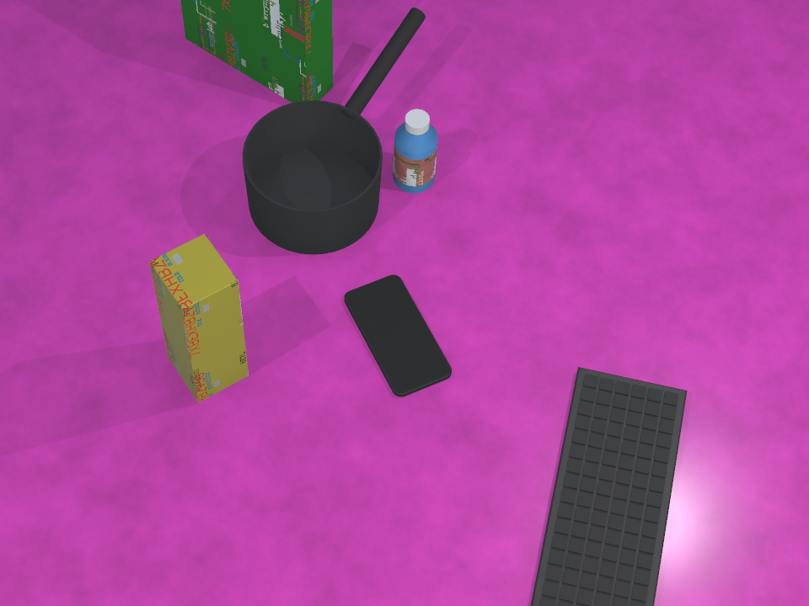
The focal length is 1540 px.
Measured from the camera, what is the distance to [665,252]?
192.4 cm

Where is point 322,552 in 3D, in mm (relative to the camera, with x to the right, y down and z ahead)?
(-91, 276, 1698)

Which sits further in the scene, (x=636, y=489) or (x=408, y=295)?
(x=408, y=295)

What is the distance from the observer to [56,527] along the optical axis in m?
1.704

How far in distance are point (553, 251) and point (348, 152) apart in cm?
29.3

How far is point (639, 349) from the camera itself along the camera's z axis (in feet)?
6.066

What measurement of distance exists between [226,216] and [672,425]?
23.93 inches

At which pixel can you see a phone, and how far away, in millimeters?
(397, 336), 1838 millimeters

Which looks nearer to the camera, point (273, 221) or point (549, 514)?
point (549, 514)

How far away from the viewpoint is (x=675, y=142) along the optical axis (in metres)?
2.017

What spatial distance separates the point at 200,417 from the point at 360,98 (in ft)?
1.466

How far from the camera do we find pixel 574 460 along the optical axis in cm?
174.9

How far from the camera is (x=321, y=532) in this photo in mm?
1711

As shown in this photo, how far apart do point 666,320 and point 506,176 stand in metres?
0.283

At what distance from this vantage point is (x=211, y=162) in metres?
1.975

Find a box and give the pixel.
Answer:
(200,316)

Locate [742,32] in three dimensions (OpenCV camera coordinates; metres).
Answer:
(0.466, -0.373, 2.122)

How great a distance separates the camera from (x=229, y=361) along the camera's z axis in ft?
5.769
